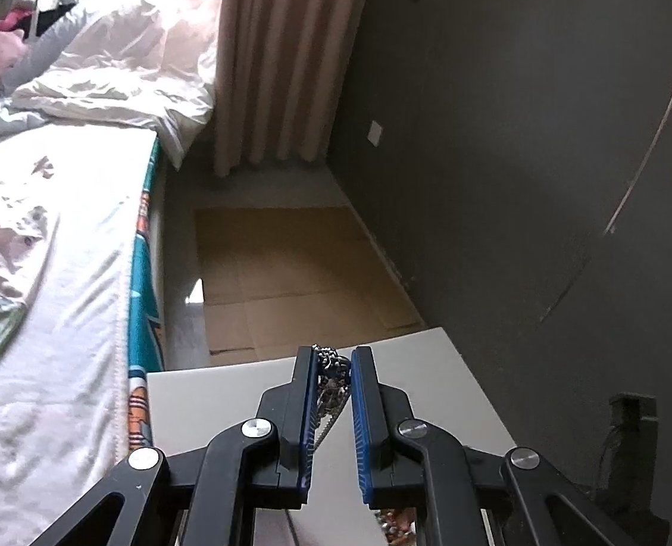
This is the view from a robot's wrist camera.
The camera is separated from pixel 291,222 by 147.5 cm.
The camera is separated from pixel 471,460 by 7.1 cm.
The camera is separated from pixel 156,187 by 100.1 cm.
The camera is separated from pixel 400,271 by 133.5 cm.
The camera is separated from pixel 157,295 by 73.2 cm.
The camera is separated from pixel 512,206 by 84.4 cm.
